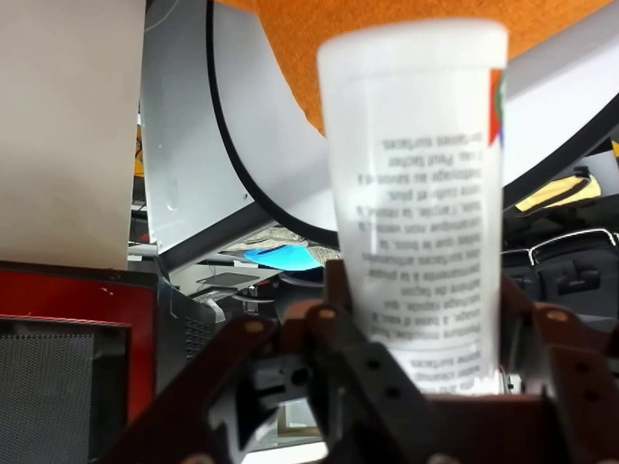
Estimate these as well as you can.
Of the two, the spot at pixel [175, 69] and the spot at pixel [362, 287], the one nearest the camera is the spot at pixel [362, 287].
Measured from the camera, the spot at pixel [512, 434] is 8.5 centimetres away.
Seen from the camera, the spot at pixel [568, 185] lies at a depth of 204.2 centimetres.
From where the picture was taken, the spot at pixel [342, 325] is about 11.9 centimetres away.
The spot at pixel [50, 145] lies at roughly 68.3 centimetres from the camera.
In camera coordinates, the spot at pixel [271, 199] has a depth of 101.9 centimetres.
